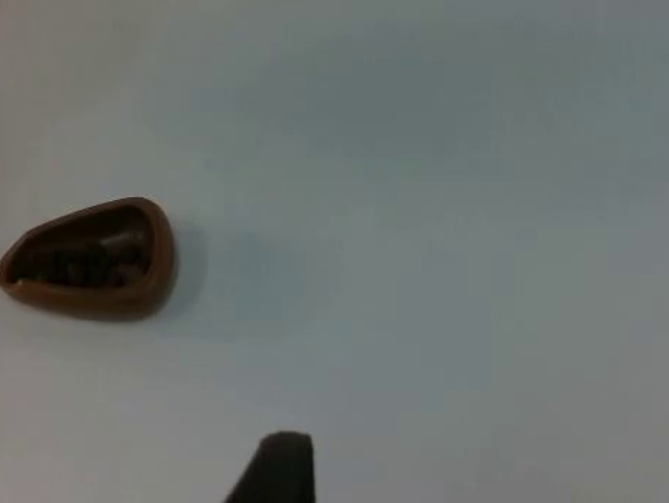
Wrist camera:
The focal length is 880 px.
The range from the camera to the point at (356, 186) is 53 cm.
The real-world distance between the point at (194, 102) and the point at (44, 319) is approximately 19 cm.
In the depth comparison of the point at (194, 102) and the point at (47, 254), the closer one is the point at (47, 254).
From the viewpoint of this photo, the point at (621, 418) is 43 cm away.
